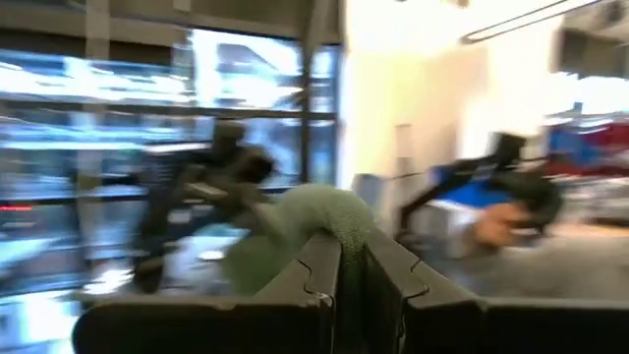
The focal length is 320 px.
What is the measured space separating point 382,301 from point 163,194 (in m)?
0.417

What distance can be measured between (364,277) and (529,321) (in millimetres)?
53

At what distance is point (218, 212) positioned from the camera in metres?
0.451

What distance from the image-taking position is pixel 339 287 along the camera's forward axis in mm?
63

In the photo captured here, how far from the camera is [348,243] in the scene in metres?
0.087

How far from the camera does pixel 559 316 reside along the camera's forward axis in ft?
0.111

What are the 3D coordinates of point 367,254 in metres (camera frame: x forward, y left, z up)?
(0.083, -0.013, -0.019)

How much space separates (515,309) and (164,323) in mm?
39

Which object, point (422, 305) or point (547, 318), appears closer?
point (547, 318)

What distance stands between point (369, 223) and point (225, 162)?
0.461m

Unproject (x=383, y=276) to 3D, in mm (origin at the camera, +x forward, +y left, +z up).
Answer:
(70, -15, -21)

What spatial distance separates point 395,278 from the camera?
0.066 m

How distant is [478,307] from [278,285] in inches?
1.52

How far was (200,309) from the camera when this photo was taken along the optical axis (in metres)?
0.036

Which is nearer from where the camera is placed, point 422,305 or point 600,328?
point 600,328

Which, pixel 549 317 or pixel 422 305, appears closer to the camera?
pixel 549 317

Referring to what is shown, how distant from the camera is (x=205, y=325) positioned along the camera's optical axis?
0.118 ft

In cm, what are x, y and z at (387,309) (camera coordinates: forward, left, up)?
(6.9, -1.5, -2.8)

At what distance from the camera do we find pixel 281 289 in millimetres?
62

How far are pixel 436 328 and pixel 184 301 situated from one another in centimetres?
3.4

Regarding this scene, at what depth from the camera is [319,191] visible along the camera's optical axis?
10.3cm
